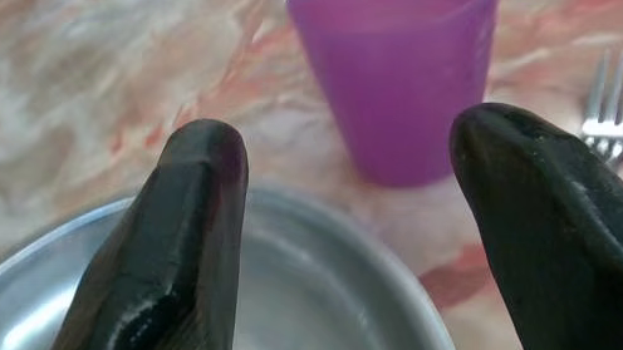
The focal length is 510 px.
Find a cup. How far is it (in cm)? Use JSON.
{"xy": [398, 50], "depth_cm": 14.7}
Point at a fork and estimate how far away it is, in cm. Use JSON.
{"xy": [619, 107], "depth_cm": 20.8}
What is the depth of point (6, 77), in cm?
40.1
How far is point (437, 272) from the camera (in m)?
0.168
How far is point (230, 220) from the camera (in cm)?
7.7
